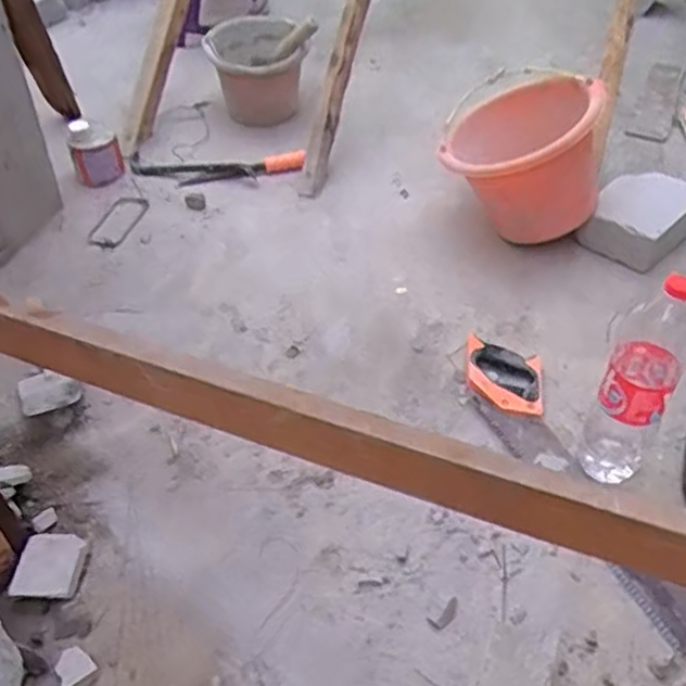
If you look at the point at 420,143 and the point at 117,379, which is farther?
the point at 420,143

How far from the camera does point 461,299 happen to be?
1.275 metres

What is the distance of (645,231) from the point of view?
1282 mm

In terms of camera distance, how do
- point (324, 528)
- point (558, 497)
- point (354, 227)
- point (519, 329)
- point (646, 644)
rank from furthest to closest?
point (354, 227) > point (519, 329) > point (324, 528) > point (646, 644) > point (558, 497)

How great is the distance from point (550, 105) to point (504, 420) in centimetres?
55.5

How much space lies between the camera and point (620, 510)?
0.483 meters

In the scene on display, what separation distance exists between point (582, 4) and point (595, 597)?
63.54 inches

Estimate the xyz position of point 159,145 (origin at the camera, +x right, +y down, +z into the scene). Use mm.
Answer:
(-371, -397, 1524)

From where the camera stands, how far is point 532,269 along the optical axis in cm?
132.0

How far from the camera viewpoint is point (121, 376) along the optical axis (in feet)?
1.960

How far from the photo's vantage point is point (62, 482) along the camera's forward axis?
101.3 cm

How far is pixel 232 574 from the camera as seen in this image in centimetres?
92.2

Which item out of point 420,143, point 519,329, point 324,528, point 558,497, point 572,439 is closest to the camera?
point 558,497

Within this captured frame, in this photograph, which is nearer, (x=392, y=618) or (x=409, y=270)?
(x=392, y=618)

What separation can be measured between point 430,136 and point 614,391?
31.20 inches

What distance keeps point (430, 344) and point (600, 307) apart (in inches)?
11.70

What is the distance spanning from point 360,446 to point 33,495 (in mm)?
638

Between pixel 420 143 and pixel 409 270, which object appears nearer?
pixel 409 270

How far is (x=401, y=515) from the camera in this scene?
38.69 inches

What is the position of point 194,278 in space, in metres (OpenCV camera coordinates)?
(-0.253, -0.110, 1.280)

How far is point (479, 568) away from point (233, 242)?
2.491ft

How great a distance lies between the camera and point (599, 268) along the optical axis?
4.272 ft

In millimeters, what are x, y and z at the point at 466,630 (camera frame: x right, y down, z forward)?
(145, 338, 869)
